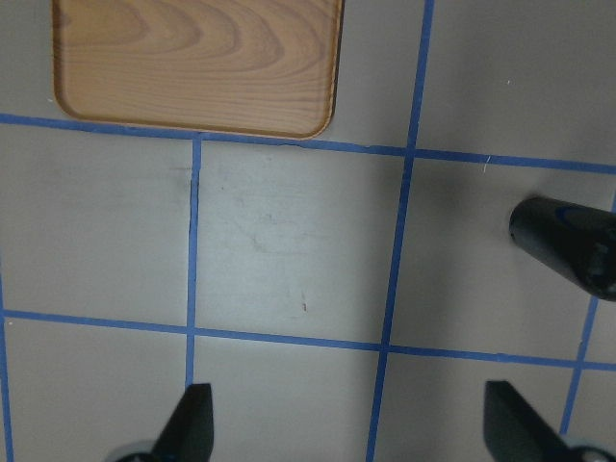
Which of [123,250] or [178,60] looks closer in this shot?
[178,60]

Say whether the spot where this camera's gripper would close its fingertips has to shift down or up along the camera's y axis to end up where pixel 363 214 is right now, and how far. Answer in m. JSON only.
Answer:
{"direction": "up", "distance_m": 0.077}

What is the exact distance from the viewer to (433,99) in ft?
1.60

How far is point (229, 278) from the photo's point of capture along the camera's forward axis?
1.762ft

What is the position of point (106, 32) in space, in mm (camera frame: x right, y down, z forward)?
(-223, -215, 481)

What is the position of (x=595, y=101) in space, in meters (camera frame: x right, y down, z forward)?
(0.309, -0.141, 0.484)

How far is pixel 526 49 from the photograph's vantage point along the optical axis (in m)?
0.47

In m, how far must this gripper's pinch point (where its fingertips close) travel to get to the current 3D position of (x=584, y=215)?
0.34

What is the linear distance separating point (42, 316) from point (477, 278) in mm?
535

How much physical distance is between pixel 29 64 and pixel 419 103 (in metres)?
0.43

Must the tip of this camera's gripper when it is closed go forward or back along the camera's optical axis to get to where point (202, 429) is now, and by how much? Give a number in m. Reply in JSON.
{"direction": "back", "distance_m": 0.027}

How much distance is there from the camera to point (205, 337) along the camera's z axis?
1.814 feet

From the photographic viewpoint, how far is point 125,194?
1.703 ft

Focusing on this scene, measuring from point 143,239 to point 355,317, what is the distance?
27.1 centimetres

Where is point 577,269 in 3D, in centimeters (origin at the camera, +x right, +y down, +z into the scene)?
(22.3, 3.3, 37.4)

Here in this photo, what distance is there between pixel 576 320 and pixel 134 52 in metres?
0.60

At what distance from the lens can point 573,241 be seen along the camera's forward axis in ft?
1.27

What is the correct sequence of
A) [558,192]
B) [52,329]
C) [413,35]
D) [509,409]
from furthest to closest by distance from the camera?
[52,329]
[558,192]
[413,35]
[509,409]

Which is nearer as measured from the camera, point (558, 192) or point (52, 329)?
point (558, 192)

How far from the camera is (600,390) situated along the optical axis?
55.4 centimetres

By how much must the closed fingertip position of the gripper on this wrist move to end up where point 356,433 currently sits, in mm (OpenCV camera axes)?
(46, 204, 415)

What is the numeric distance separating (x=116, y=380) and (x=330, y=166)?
1.257 ft

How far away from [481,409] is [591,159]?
329 mm

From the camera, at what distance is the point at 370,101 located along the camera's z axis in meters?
0.49

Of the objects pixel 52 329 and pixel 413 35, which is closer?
pixel 413 35

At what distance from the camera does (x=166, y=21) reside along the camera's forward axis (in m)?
0.48

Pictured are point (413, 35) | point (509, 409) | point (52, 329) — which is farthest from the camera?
point (52, 329)
